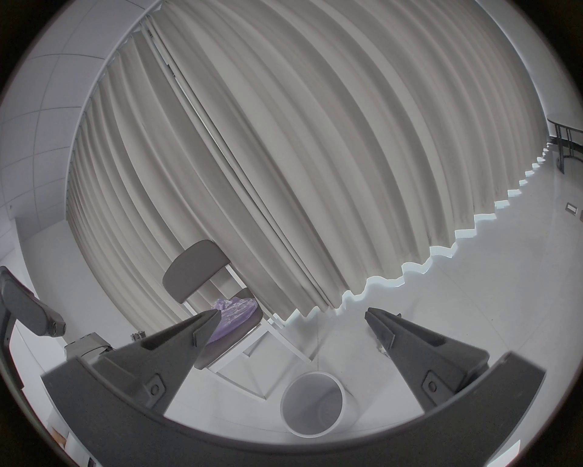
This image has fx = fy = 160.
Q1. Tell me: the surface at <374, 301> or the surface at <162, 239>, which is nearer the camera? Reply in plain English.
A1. Looking at the surface at <374, 301> and the surface at <162, 239>, what sits nearer the lens is the surface at <374, 301>.

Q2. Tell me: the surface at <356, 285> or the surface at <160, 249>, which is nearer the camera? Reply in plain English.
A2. Looking at the surface at <356, 285> and the surface at <160, 249>, what sits nearer the lens is the surface at <356, 285>.

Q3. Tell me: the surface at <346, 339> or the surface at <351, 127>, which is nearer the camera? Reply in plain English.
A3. Looking at the surface at <346, 339> and the surface at <351, 127>, what sits nearer the lens is the surface at <351, 127>.

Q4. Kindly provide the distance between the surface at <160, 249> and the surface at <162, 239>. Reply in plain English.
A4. The distance of the surface at <160, 249> from the surface at <162, 239> is about 16.2 centimeters.

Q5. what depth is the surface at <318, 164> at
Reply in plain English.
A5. By my estimate, the surface at <318, 164> is 64.1 centimeters from the camera.

